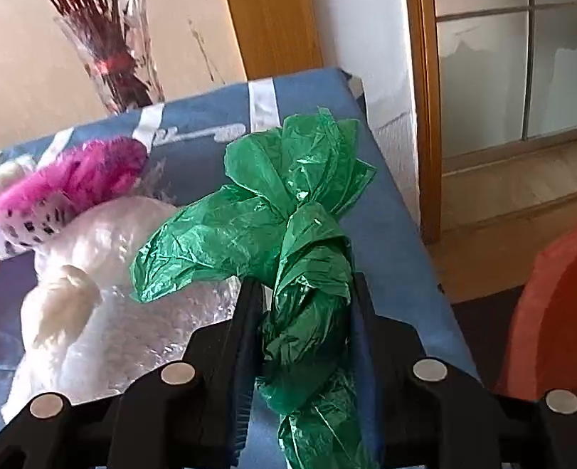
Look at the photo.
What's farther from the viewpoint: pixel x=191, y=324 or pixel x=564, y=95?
pixel x=564, y=95
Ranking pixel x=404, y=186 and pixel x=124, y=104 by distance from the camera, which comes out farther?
pixel x=404, y=186
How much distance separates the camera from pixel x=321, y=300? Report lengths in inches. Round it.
about 4 in
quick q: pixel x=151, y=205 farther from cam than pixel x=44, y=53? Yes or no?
no
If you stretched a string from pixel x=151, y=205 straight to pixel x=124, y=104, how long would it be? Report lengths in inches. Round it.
about 13 in
